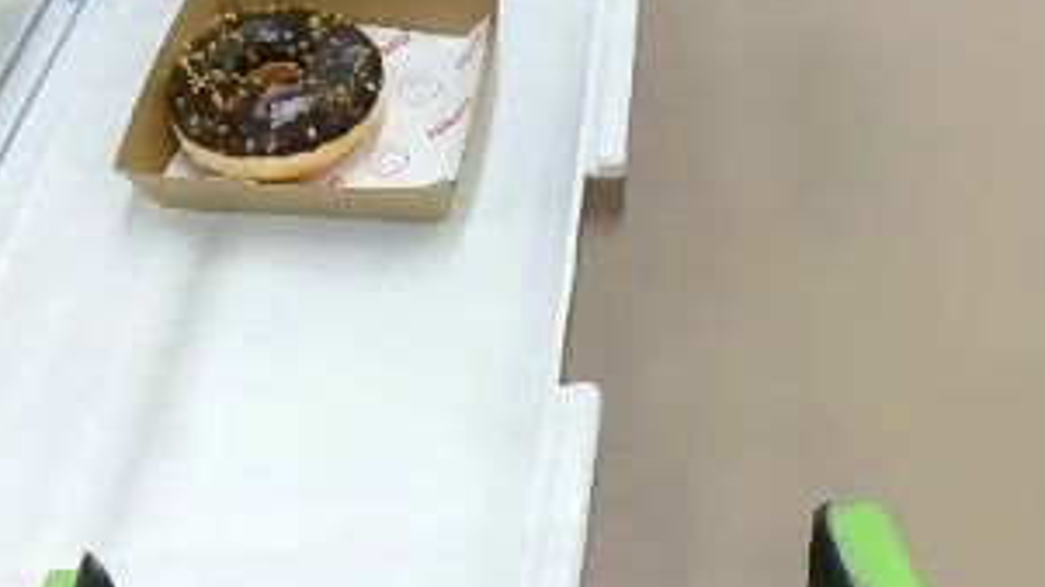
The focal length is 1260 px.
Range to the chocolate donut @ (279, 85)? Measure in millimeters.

525 mm

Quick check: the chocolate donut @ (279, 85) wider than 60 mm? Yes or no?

Yes

